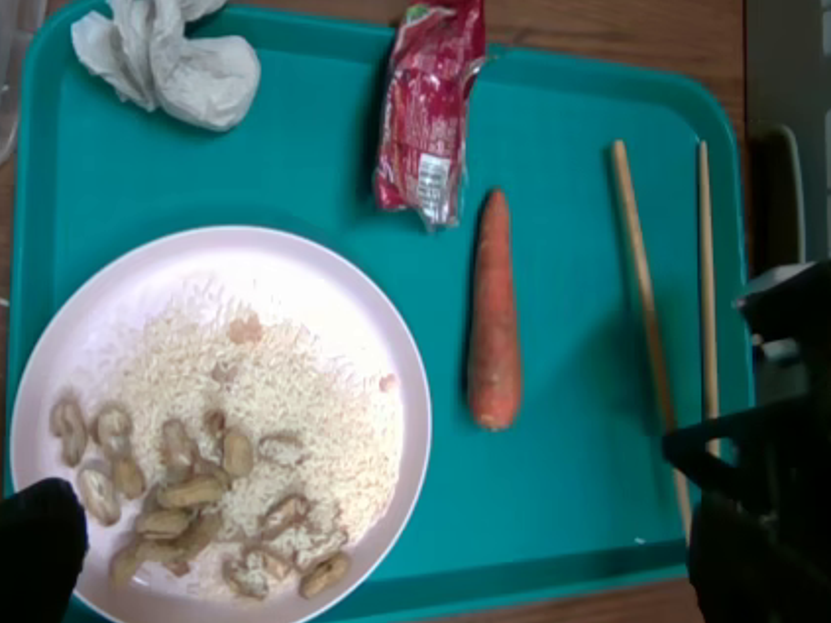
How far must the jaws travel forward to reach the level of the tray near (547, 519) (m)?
Roughly 0.195 m.
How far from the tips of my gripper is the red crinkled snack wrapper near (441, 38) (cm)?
Roughly 29.2 cm.
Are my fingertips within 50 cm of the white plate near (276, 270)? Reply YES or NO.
YES.
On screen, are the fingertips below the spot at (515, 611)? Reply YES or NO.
NO.
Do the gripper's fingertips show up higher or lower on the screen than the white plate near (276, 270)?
Lower.
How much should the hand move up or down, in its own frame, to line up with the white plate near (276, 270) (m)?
Down 0.056 m.
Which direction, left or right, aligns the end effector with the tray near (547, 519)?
Right.
